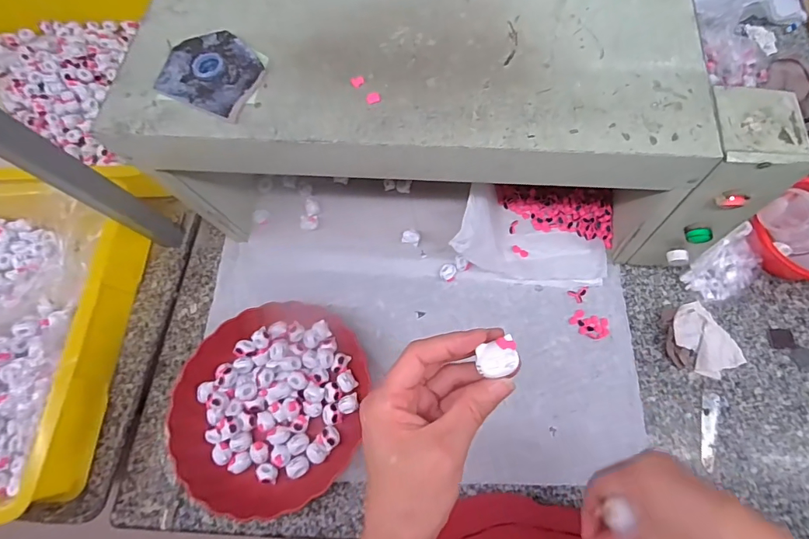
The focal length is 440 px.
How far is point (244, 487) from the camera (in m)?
0.547
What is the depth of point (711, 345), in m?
0.571
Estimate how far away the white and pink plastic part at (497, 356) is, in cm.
26.0
